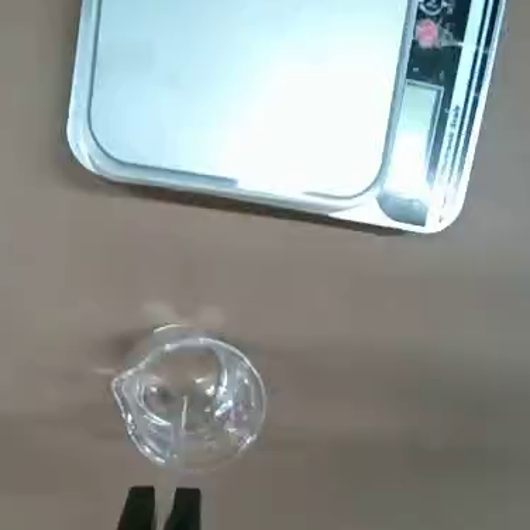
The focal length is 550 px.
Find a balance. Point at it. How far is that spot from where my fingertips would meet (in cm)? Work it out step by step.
Where the fingertips would meet: pixel (166, 517), depth ≈ 15.6 cm
Balance: pixel (269, 102), depth ≈ 24.7 cm
Forward = object depth - fingertip depth = 24.7 - 15.6 = 9.1 cm
Right of the fingertips ≈ 4.2 cm
Down from the fingertips ≈ -15.9 cm
Total distance = sqrt(forward^2 + right^2 + down^2) = sqrt(9.1^2 + 4.2^2 + (-15.9)^2) = 18.8 cm
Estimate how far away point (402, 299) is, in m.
0.309
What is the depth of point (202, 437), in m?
0.260
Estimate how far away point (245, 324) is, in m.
0.298
